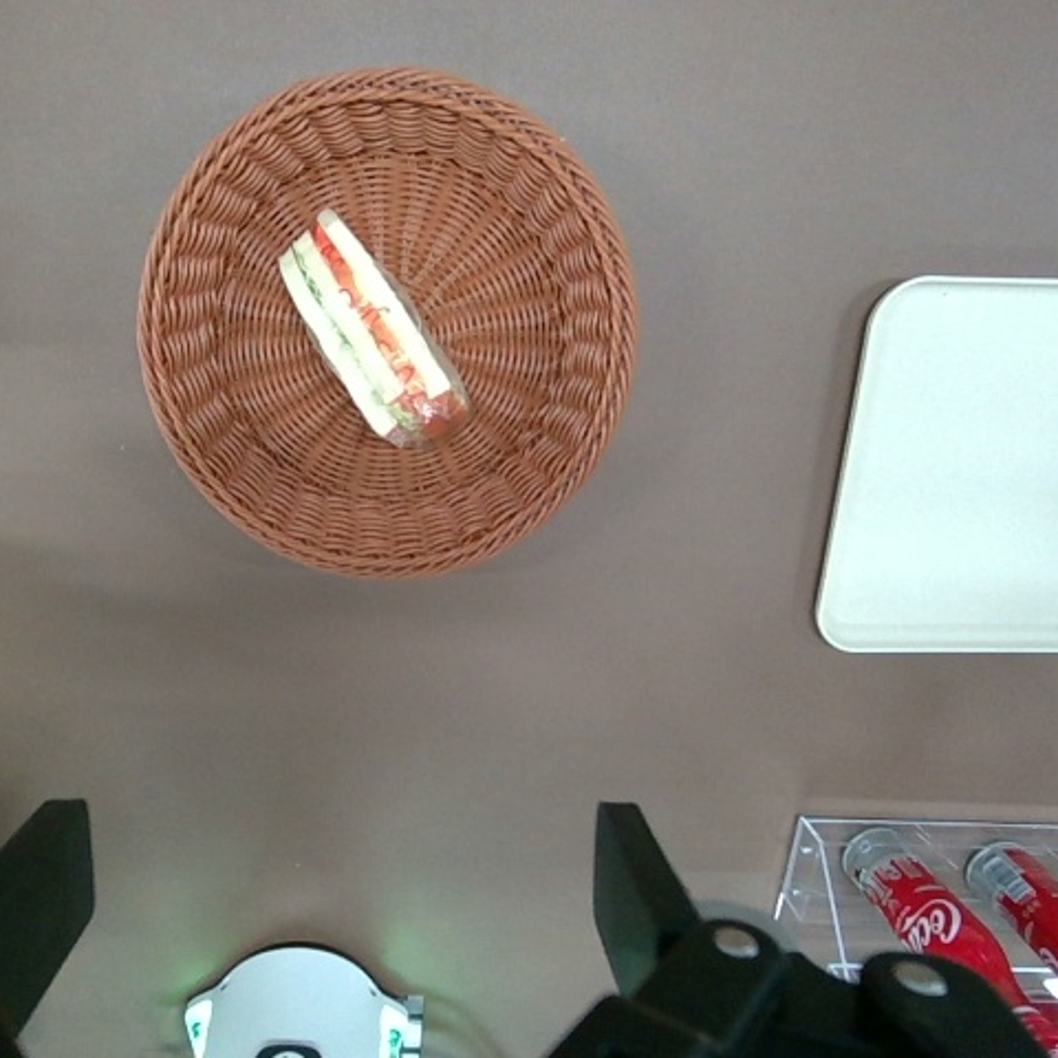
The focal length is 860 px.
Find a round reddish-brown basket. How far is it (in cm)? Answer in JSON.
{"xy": [210, 466], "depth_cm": 52.8}
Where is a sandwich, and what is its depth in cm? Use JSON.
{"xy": [371, 331], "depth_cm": 45.4}
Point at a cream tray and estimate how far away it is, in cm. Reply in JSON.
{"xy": [979, 466], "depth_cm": 59.1}
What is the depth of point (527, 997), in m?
0.74
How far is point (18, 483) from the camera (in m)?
0.58
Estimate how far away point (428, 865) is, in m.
0.69
